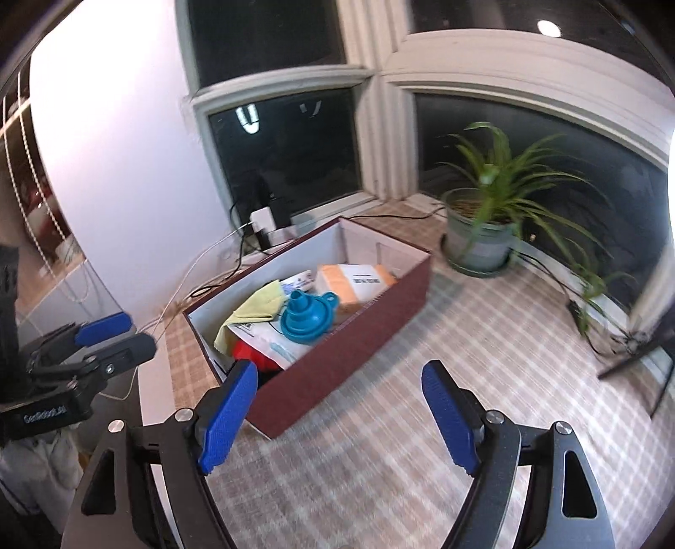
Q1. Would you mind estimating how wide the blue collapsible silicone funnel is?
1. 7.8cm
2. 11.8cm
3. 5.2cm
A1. 3

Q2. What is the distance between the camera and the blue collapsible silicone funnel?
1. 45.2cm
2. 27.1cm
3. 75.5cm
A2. 2

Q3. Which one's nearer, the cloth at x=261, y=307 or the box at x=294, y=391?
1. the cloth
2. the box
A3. 2

